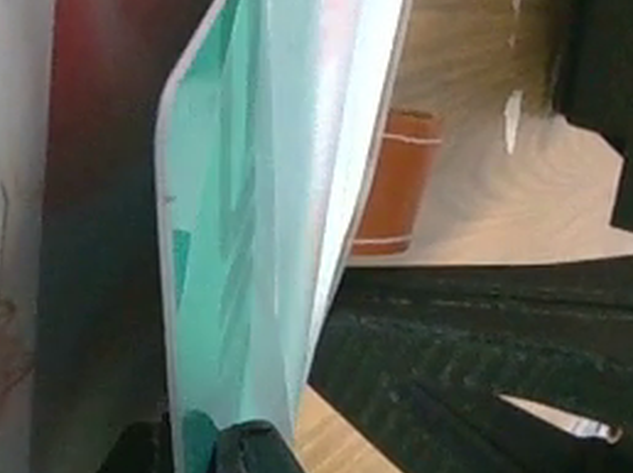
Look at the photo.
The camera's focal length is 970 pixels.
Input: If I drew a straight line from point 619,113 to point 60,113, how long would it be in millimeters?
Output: 212
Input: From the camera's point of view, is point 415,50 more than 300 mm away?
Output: No
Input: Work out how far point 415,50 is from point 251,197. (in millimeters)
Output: 80
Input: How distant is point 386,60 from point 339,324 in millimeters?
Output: 43
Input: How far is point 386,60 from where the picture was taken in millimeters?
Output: 119
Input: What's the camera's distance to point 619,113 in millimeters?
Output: 261
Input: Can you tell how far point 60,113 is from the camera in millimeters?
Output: 75
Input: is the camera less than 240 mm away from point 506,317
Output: Yes
